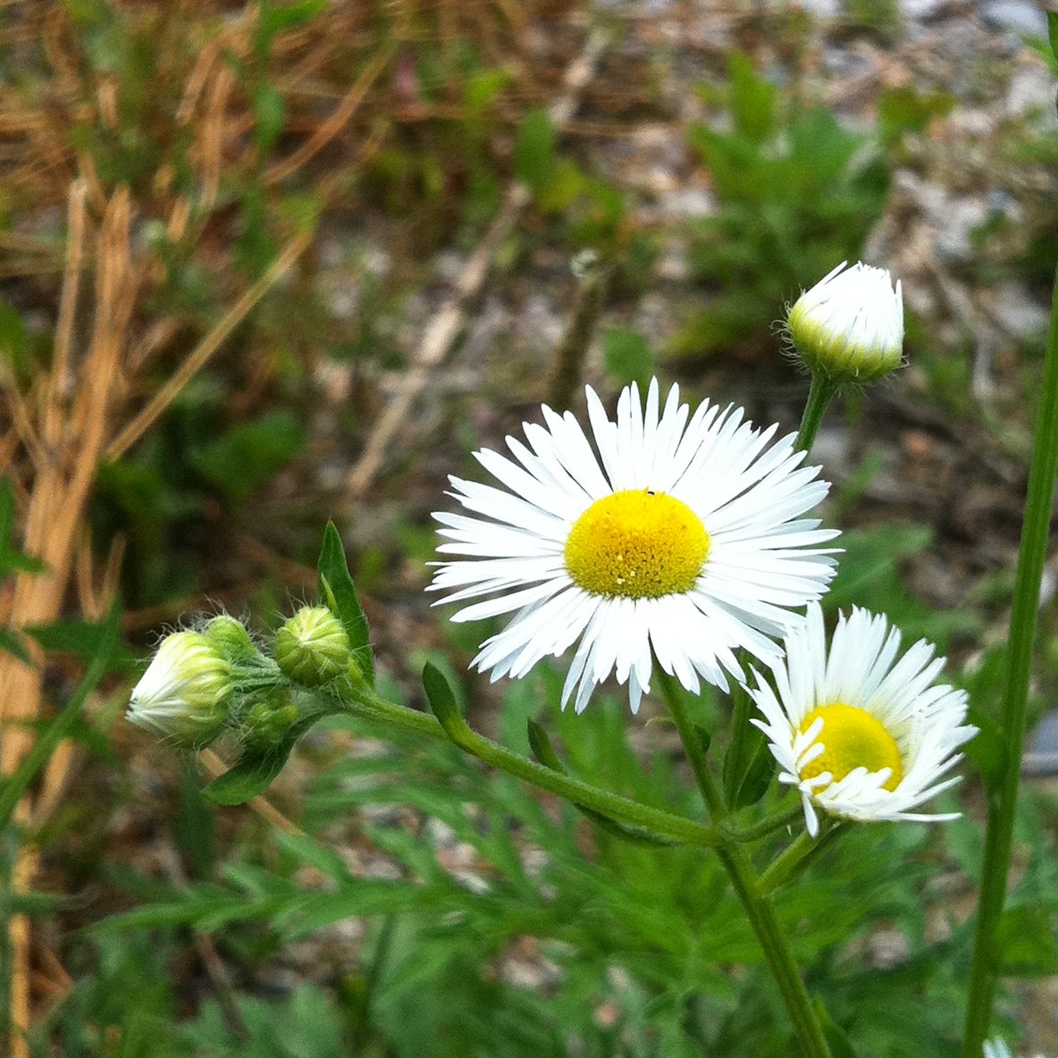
Actual length of the hairy green stem at (x=536, y=771), please. Use a full sentence.
Answer: Taking its longest dimension, the hairy green stem at (x=536, y=771) measures about 0.017 m.
Next, the distance between the yellow disc floret at (x=637, y=546) and the hairy green stem at (x=536, y=771). Use a full sentence.
Answer: The straight-line distance between the yellow disc floret at (x=637, y=546) and the hairy green stem at (x=536, y=771) is 0.013 m.
